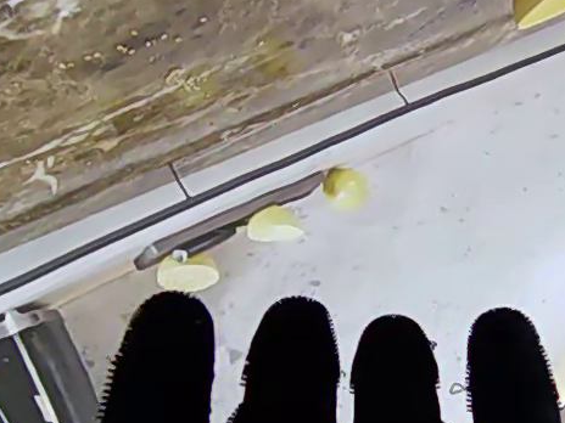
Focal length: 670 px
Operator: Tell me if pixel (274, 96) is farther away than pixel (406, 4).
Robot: yes
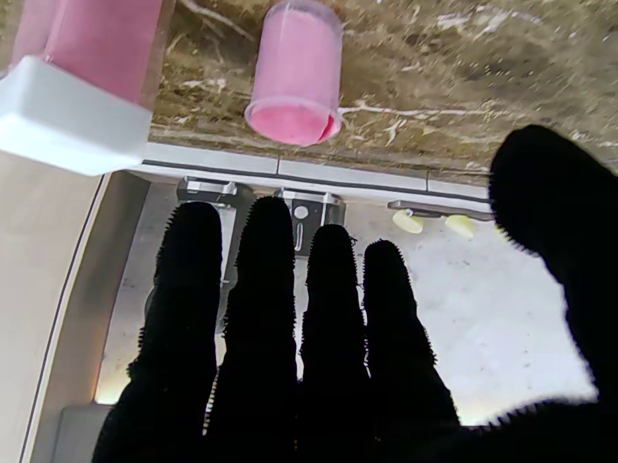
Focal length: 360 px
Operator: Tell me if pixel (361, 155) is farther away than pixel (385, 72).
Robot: yes
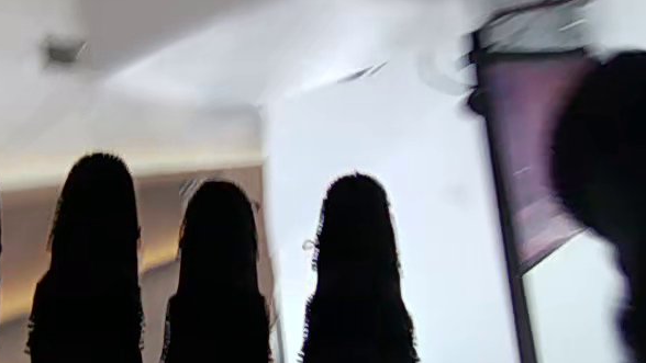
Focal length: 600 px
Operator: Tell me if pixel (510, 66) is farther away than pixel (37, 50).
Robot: yes
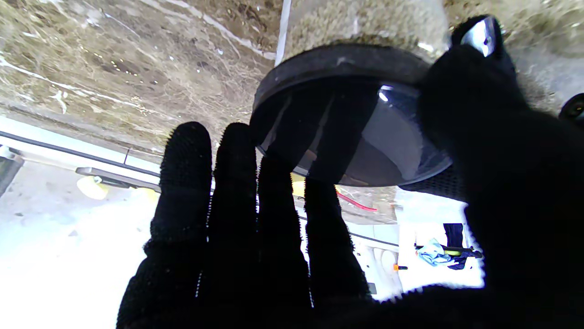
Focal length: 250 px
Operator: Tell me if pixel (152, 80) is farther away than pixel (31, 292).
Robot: no
